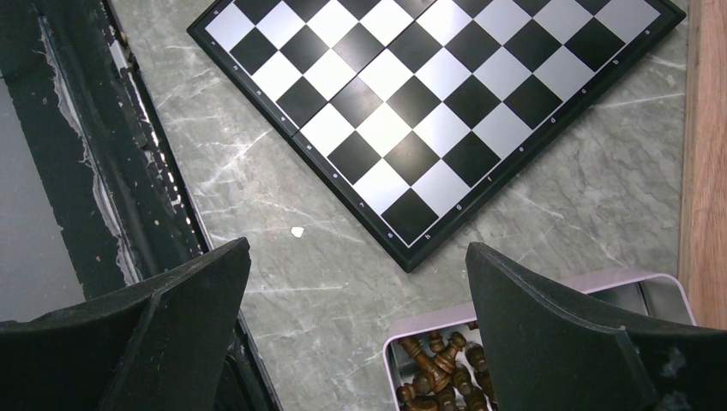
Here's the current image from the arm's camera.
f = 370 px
- Left of the end effector or right of it, where's the board at (417, 93)? Answer in a sentence.
- Relative to the gripper, the board at (417, 93) is on the right.
- if the hand moves 0.09 metres straight ahead, does it still fall short of the board at (417, 93)
(Y/N)
- Y
